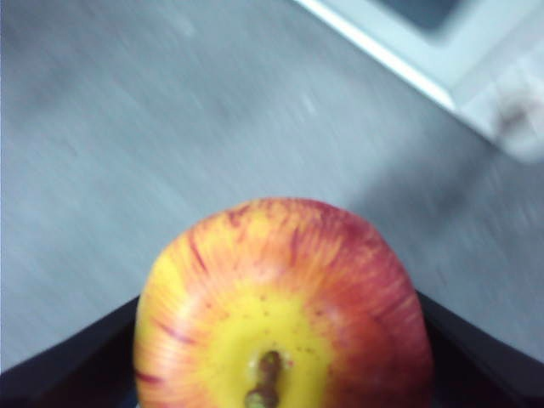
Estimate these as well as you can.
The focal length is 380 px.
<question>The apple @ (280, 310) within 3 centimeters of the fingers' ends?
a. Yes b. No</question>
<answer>b</answer>
